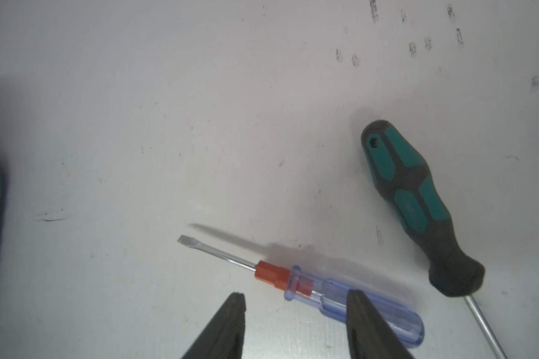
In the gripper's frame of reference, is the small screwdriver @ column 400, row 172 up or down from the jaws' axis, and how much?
Up 3.8 centimeters
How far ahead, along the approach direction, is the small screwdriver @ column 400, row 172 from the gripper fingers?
About 4.4 centimeters
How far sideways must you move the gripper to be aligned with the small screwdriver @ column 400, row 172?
Right 6.1 centimeters
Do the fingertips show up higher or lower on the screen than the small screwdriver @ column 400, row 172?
Lower
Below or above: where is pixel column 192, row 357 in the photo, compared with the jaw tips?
Below
